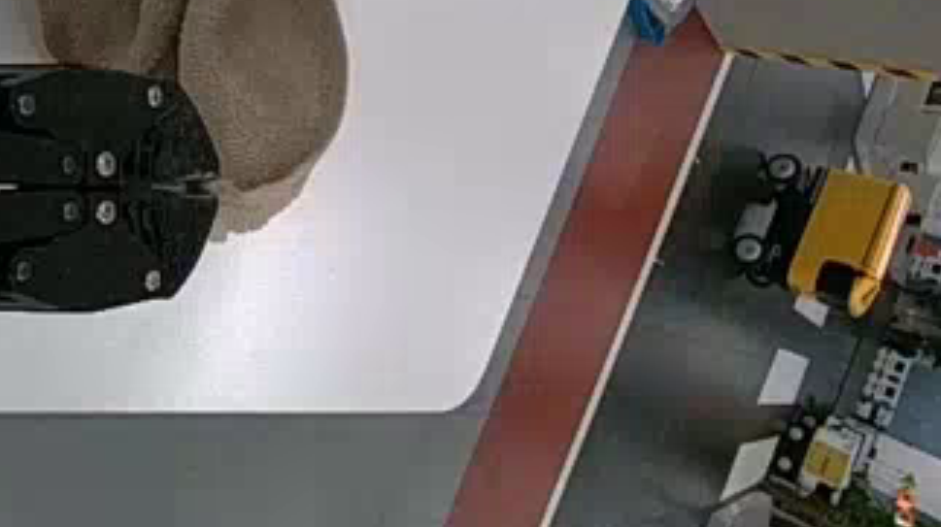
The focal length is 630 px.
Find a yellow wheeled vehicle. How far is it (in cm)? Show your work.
Pixel: (817, 237)
Endpoints: (798, 291), (839, 170)
Size in the image = sqrt((839 - 798)^2 + (291 - 170)^2) = 128 px
Physical size: about 73.3 cm
Depth = focal length * physical size / size in the image = 630 * 73.3 / 128 = 360.8 cm
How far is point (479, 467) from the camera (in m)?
2.293
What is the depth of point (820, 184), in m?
3.707
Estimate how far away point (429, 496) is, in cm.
209.9
